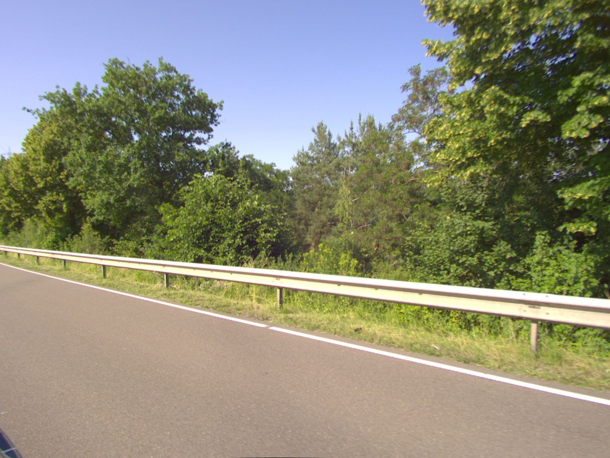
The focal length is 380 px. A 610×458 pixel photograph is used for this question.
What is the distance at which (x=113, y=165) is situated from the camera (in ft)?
51.6

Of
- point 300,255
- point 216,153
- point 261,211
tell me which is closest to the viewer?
point 300,255

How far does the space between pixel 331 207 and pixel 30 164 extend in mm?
20153

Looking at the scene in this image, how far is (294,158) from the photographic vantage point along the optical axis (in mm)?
37927

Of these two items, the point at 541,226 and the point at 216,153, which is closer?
the point at 541,226

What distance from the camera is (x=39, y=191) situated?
22613mm

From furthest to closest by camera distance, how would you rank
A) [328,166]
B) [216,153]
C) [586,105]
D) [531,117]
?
[328,166]
[216,153]
[531,117]
[586,105]

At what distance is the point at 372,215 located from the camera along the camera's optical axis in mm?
25421

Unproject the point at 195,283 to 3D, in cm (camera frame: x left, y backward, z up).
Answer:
(356, -1206, -171)

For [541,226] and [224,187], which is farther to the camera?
[224,187]

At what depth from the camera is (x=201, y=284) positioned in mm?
12186

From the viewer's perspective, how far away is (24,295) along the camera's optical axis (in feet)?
29.5

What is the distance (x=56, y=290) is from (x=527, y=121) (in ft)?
36.8

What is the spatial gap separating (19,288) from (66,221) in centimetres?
1707

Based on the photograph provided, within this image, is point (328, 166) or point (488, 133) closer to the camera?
point (488, 133)

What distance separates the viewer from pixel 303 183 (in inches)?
1232

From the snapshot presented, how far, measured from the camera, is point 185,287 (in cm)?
1189

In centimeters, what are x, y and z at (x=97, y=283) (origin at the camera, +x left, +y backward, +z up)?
(626, -1106, -160)

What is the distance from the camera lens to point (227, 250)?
1314 centimetres

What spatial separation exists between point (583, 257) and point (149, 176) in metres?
14.2

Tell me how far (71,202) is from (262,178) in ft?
43.0

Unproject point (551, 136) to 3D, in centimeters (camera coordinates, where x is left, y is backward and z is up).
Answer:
(-492, -797, 181)

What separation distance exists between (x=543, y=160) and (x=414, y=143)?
562cm
